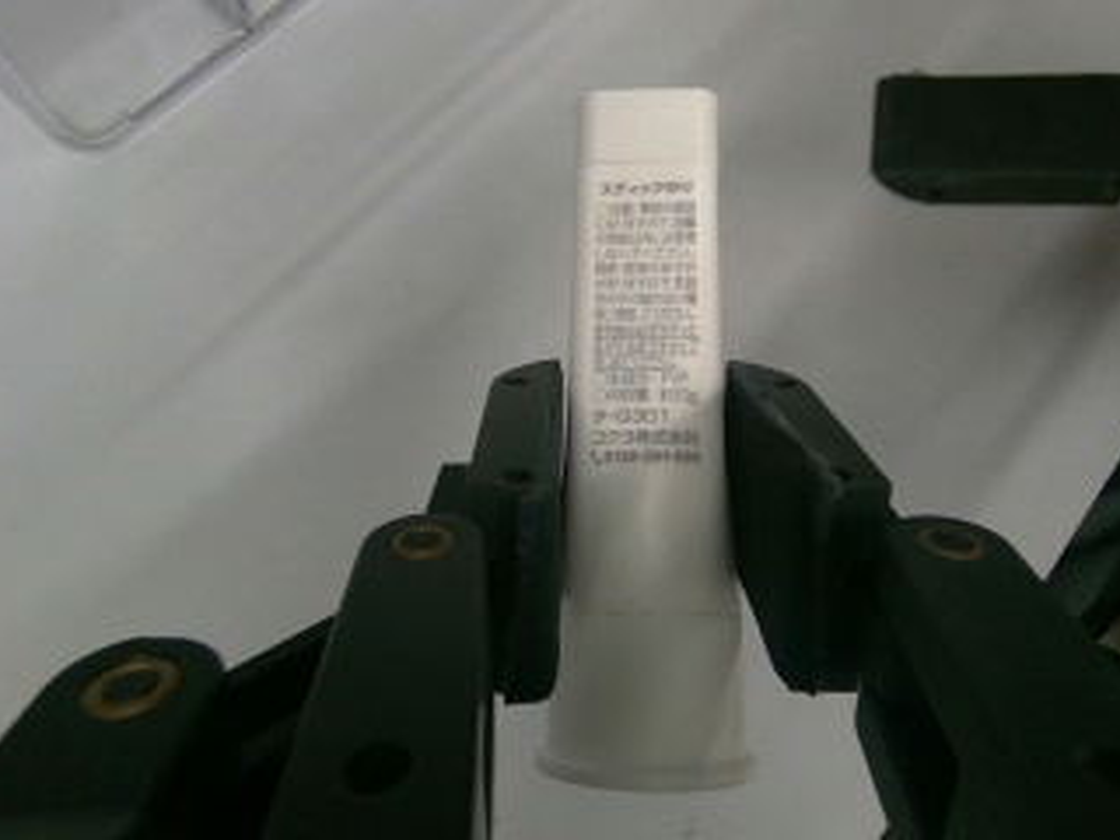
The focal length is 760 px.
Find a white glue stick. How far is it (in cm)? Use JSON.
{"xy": [645, 705], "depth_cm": 8.8}
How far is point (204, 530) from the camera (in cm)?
14.5
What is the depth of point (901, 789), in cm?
6.7
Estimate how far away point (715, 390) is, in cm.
9.8
